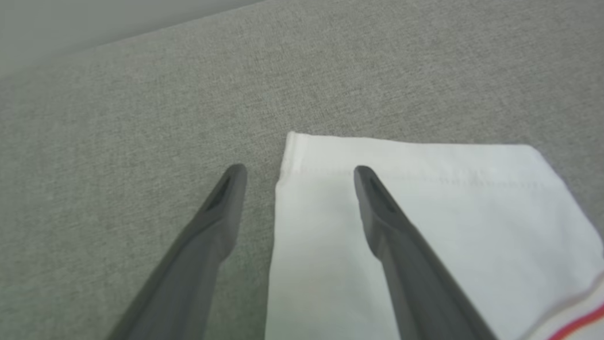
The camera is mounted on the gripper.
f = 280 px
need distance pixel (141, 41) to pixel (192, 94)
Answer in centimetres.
About 6.2 centimetres apart.

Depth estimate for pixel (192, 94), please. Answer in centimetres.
The camera is 15.1 centimetres from pixel (192, 94).

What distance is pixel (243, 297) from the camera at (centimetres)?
Estimated at 11.6 centimetres.

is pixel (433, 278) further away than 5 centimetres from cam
Yes.

